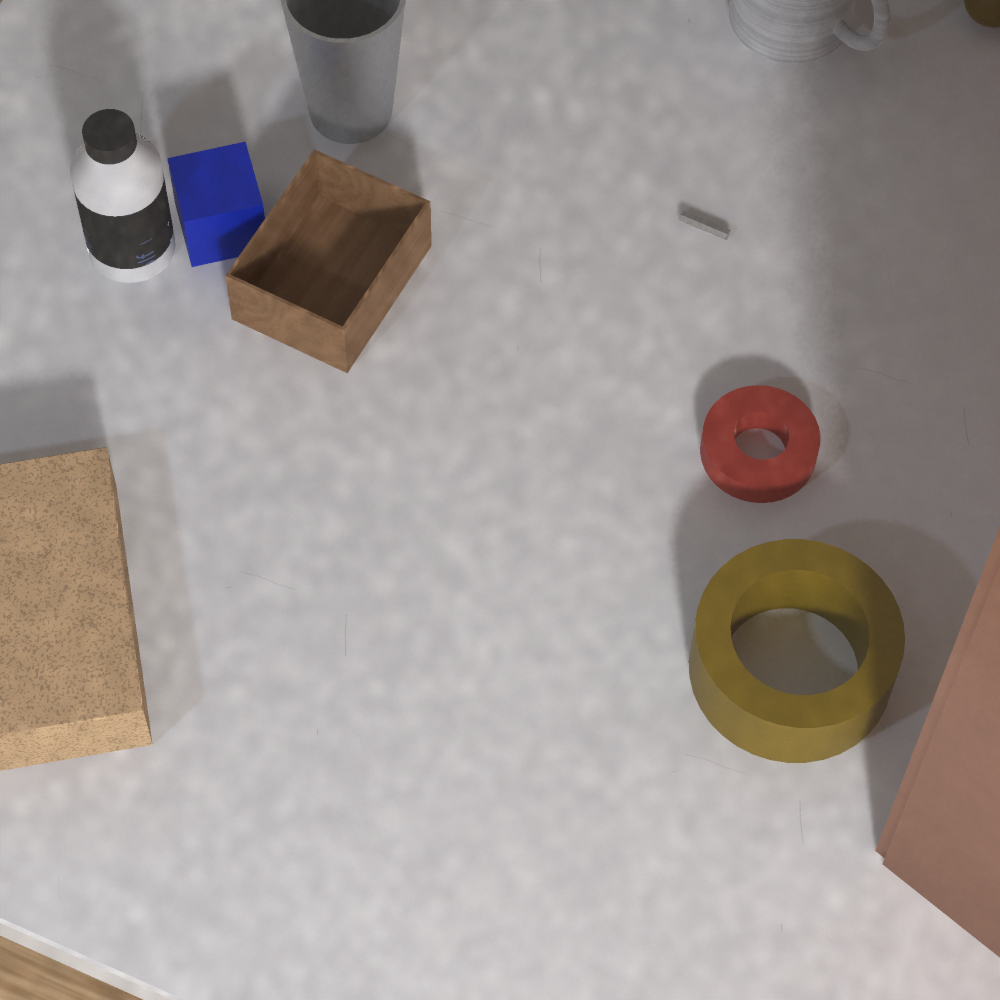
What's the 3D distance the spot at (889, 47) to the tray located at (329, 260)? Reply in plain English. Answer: In the real scene, the spot at (889, 47) and the tray located at (329, 260) are separated by 0.4 m, point to point.
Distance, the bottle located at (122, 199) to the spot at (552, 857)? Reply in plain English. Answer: The spot at (552, 857) lies at a distance from the bottle located at (122, 199) of about 0.5 m.
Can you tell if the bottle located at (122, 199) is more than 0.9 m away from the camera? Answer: Yes
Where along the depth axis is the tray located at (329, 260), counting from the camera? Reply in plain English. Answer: The depth of the tray located at (329, 260) is 1.6 m.
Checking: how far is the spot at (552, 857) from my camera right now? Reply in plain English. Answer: From the lens, the spot at (552, 857) is about 1.4 m away.
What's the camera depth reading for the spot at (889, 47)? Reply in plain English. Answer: From where the picture was taken, the spot at (889, 47) is about 1.7 m away.
